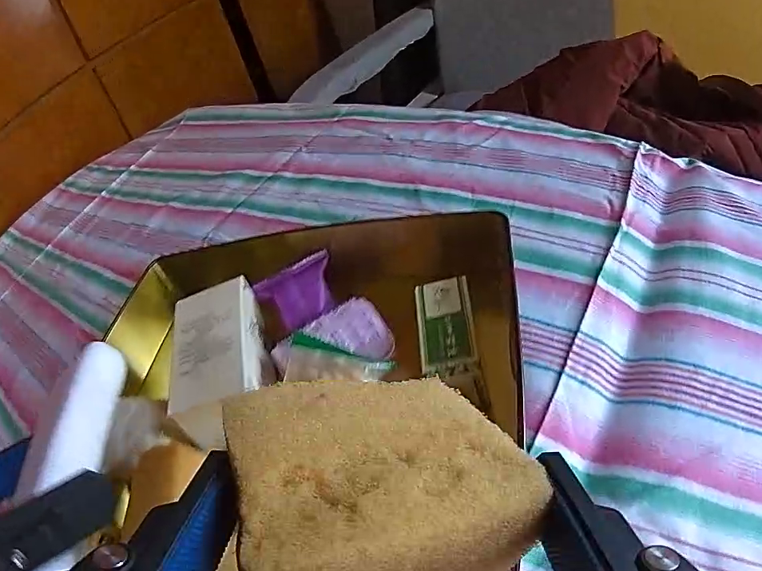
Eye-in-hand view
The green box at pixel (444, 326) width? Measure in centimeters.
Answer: 3 cm.
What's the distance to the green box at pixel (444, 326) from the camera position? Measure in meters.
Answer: 0.26 m.
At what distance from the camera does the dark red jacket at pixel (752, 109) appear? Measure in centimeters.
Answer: 37 cm.
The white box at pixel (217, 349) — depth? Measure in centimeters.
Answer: 27 cm.
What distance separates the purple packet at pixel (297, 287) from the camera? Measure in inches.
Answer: 12 in.
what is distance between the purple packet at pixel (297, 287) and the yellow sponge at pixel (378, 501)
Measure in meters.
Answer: 0.24 m.
